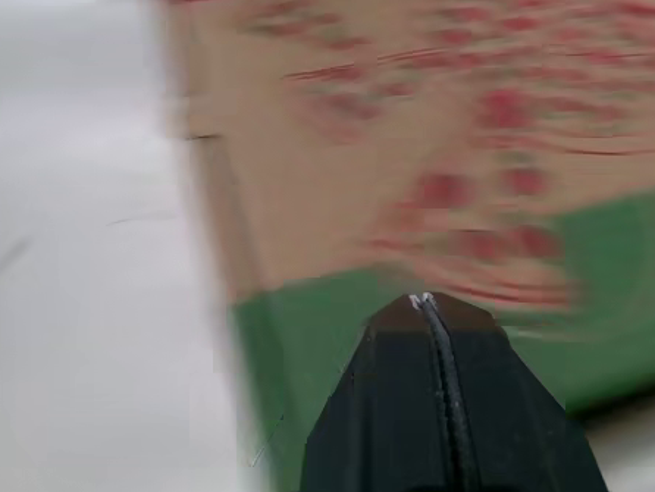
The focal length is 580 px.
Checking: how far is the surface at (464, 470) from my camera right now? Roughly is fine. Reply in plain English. The surface at (464, 470) sits about 2in away.
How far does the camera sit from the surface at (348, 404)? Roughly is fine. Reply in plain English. About 3in from the camera.
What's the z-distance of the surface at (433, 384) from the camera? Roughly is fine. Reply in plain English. Estimated at 3in.
